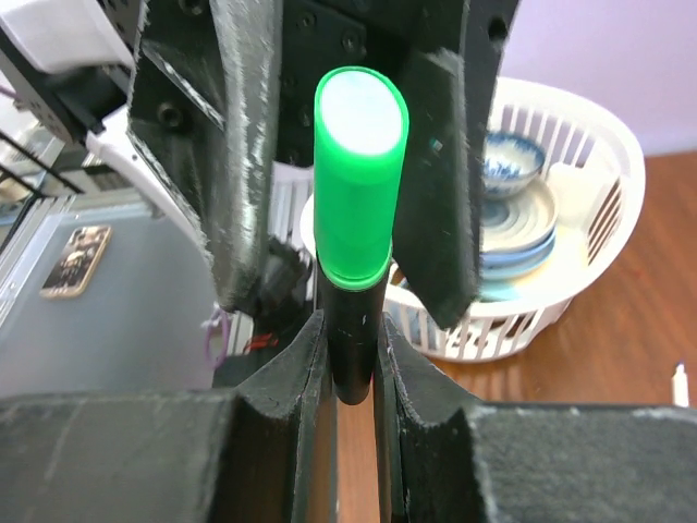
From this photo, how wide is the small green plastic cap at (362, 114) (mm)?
About 14mm
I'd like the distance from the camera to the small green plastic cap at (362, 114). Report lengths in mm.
About 66mm
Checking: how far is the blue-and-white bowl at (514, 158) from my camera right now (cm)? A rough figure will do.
About 61cm
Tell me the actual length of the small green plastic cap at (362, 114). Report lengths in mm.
About 42mm
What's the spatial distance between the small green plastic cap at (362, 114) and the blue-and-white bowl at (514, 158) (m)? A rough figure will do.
About 0.61m
